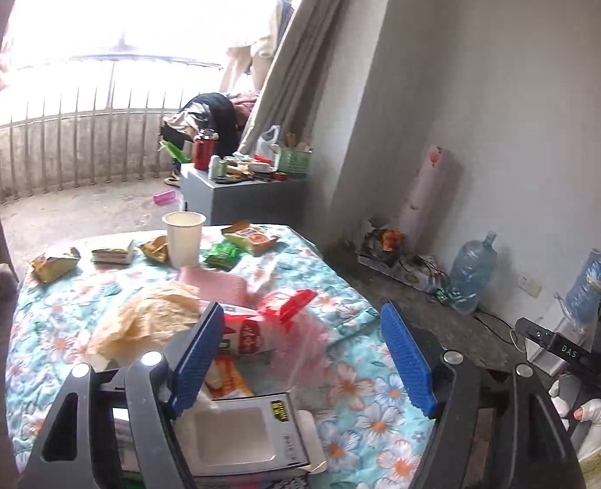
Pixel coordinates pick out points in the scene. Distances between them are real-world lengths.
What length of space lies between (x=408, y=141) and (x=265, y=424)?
1.878 meters

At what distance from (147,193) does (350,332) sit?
1.930 metres

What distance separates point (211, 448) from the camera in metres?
0.172

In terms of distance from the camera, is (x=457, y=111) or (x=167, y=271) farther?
(x=457, y=111)

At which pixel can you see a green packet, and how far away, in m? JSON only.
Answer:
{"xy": [223, 256], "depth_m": 0.470}

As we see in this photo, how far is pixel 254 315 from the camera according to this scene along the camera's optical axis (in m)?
0.317

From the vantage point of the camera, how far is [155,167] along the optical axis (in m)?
2.060

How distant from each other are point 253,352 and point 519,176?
5.648ft

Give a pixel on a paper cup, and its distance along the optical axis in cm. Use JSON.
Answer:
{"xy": [183, 238], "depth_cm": 40.1}

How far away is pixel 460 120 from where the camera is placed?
4.465 ft

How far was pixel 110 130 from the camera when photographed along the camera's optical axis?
5.233 ft

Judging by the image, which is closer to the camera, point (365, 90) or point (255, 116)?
point (365, 90)

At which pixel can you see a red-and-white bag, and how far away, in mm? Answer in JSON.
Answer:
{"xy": [271, 322], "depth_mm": 320}

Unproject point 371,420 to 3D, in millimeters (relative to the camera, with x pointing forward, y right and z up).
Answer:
(276, 89, -223)

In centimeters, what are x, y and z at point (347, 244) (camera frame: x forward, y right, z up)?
(176.9, 31.2, -0.3)

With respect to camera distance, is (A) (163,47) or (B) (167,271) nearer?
(B) (167,271)

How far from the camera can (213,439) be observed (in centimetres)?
18.1

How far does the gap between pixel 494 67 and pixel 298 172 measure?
1.485m

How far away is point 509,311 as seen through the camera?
1330mm

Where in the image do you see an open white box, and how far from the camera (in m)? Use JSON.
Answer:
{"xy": [241, 436], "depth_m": 0.191}

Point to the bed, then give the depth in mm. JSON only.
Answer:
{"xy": [372, 401], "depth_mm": 304}

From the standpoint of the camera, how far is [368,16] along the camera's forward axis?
1.014m
